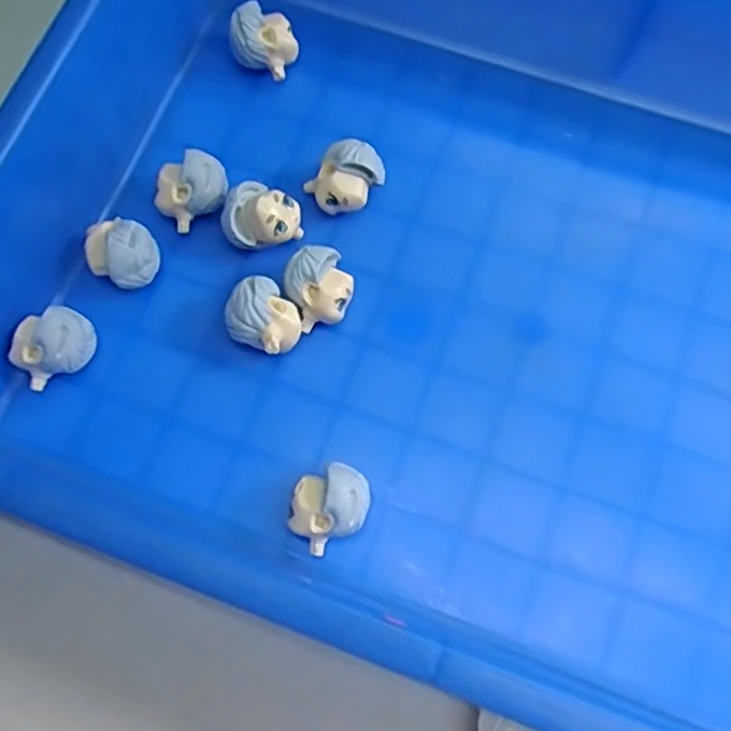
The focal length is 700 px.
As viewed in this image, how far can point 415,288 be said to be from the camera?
267 millimetres

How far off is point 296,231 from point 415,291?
0.050 meters

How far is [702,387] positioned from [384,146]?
0.152 metres

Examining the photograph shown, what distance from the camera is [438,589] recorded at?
0.235 metres

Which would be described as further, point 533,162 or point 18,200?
point 533,162

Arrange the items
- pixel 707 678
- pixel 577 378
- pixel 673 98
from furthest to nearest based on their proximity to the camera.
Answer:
1. pixel 673 98
2. pixel 577 378
3. pixel 707 678

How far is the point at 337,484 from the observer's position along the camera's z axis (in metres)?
0.222

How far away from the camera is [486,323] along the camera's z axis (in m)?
0.263

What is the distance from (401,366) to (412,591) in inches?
3.12

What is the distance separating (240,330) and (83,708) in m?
0.138

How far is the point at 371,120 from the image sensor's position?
291mm

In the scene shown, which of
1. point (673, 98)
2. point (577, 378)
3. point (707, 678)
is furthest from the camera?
point (673, 98)

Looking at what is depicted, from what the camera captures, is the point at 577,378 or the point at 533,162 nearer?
the point at 577,378

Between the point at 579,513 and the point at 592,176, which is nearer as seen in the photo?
the point at 579,513

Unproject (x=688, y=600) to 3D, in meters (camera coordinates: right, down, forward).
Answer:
(0.106, 0.077, 0.231)

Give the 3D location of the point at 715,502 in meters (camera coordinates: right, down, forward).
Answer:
(0.119, 0.047, 0.240)

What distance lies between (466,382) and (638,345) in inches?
2.57

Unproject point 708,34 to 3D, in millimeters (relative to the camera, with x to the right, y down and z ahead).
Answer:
(124, -119, 254)

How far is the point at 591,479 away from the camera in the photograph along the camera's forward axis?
0.803 feet

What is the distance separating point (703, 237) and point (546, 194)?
2.42 inches

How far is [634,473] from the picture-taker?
0.245 meters

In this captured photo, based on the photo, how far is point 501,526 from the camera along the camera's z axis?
0.792 feet

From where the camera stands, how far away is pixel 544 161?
28.4cm
